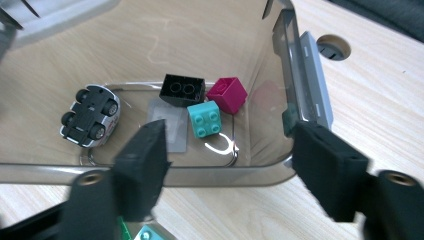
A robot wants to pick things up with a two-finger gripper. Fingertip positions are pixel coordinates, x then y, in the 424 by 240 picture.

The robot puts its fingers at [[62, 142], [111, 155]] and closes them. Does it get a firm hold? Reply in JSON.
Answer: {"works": true}

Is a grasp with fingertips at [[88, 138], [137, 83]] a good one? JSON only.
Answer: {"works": false, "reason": "finger_hits_object"}

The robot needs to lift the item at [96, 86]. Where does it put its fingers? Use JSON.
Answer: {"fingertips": [[67, 148], [127, 98]]}

